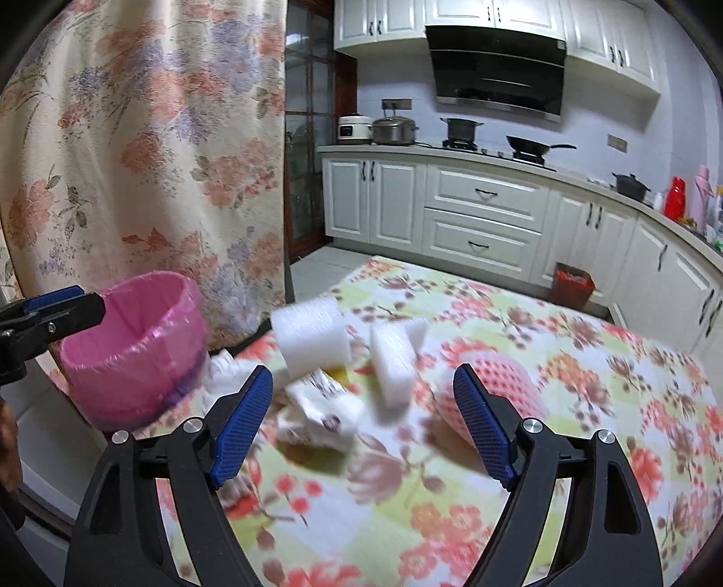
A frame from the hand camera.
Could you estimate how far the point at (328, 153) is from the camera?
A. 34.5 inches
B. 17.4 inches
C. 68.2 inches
C. 68.2 inches
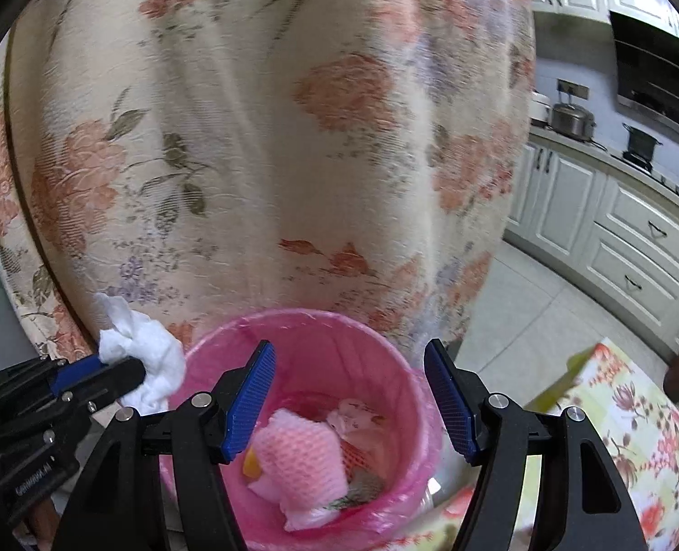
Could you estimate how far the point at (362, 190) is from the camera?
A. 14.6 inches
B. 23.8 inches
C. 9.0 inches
C. 9.0 inches
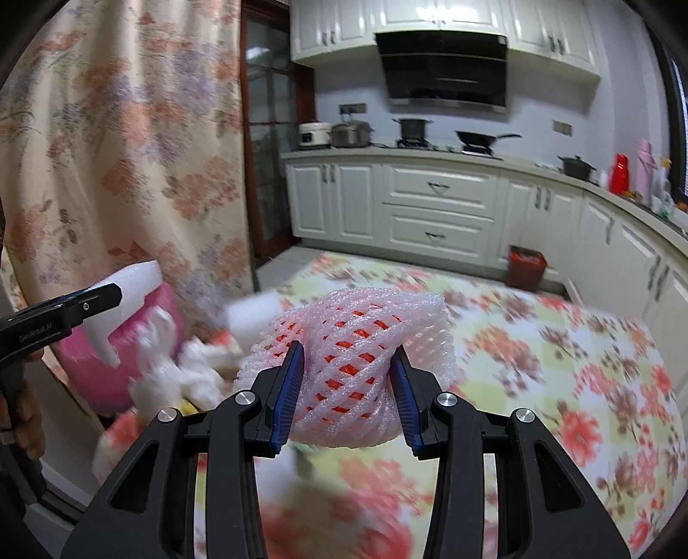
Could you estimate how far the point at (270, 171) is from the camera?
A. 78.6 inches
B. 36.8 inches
A. 78.6 inches
